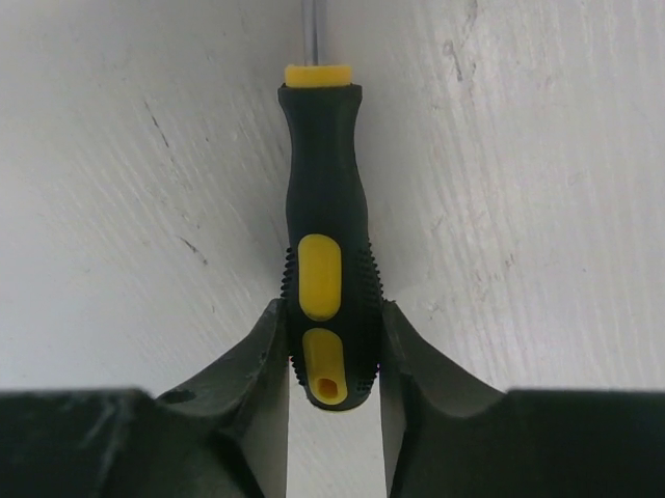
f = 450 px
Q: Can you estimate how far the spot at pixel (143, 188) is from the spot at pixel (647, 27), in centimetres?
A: About 14.8 centimetres.
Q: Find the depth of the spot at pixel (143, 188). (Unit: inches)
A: About 5.6 inches.
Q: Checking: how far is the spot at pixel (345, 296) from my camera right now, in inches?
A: About 4.8 inches.
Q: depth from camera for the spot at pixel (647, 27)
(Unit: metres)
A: About 0.113 metres.
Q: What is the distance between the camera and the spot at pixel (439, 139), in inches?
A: About 5.1 inches.
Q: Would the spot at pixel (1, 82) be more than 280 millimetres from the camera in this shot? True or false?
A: False.
